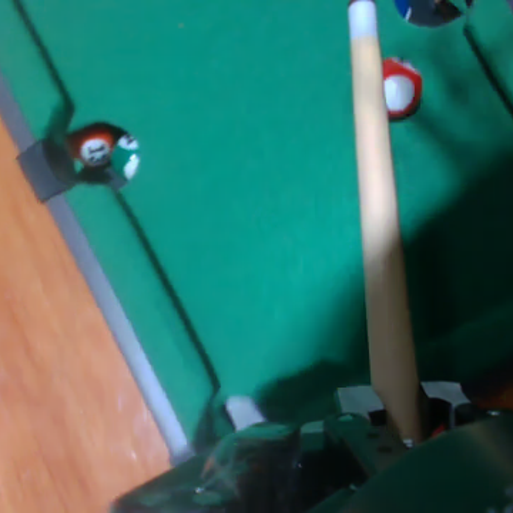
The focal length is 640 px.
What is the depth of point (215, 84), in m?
0.292
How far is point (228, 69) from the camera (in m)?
0.293
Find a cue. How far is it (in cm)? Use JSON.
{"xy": [394, 362], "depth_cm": 17.0}
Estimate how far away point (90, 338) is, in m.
0.333
